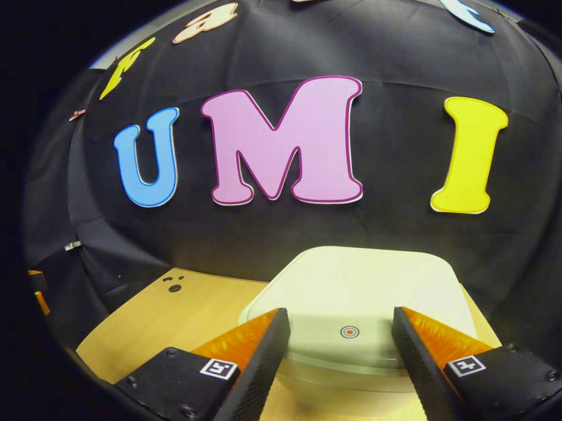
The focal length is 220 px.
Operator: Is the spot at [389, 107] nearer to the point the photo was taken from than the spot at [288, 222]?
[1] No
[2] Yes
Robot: 2
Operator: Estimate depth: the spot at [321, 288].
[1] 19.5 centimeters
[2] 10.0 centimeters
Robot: 1
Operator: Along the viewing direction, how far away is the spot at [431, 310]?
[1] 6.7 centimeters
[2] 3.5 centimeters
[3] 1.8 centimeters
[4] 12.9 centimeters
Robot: 4
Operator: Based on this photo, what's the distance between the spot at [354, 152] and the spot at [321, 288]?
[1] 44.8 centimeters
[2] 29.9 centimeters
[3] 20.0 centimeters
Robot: 2
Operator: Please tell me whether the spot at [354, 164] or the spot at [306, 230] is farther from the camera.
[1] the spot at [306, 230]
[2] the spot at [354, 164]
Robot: 1
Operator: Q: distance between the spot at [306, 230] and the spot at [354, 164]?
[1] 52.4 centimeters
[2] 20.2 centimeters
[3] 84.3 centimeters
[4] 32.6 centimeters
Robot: 2
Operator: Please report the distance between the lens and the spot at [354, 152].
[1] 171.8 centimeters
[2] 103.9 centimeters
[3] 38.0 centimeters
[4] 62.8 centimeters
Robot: 3
